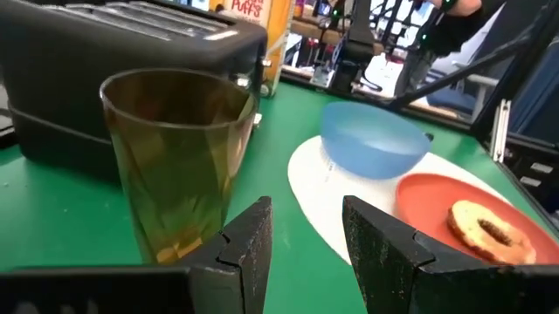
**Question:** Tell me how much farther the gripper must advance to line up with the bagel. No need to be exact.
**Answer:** ~19 cm

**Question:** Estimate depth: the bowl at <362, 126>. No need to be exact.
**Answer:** ~50 cm

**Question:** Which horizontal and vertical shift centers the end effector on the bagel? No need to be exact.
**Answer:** right: 25 cm, down: 16 cm

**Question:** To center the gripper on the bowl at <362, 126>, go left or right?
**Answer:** right

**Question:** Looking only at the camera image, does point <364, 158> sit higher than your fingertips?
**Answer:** yes

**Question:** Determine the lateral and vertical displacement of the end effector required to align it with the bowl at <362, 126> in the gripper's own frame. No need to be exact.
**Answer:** right: 13 cm, down: 6 cm

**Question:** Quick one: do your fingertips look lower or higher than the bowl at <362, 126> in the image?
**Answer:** lower

